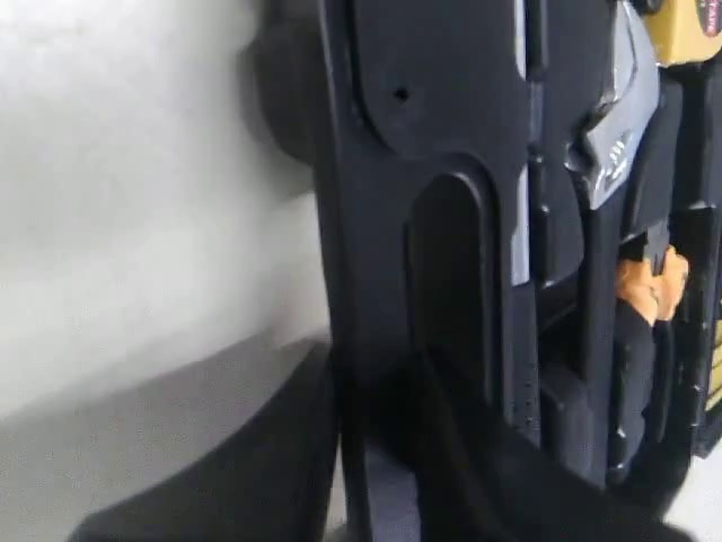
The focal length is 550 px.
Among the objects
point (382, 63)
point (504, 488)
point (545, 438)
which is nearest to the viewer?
point (504, 488)

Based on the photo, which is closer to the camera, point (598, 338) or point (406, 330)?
point (406, 330)

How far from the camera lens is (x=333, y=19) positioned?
0.300 feet

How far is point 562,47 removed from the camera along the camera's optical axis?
134 millimetres

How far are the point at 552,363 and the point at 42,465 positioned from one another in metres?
0.131

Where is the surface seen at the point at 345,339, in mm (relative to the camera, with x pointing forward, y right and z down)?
(103, -3, 17)

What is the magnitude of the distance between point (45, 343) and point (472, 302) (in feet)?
0.281

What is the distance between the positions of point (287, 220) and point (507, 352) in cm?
6.0

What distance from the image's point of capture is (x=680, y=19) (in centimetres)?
17.0

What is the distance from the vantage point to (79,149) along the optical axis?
0.100 metres

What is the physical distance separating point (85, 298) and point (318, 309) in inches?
2.13

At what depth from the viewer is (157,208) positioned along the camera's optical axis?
11.1cm

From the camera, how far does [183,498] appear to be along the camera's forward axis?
64 mm

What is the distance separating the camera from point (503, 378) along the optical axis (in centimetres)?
13.2

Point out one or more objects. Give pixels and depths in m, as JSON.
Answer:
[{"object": "silver adjustable wrench", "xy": [615, 148], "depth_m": 0.157}, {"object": "slot handle", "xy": [451, 283], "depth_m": 0.125}]

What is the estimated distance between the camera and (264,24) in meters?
0.120

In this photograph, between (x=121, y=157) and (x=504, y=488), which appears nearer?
(x=504, y=488)

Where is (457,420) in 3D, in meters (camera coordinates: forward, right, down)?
(0.085, 0.015, 0.026)
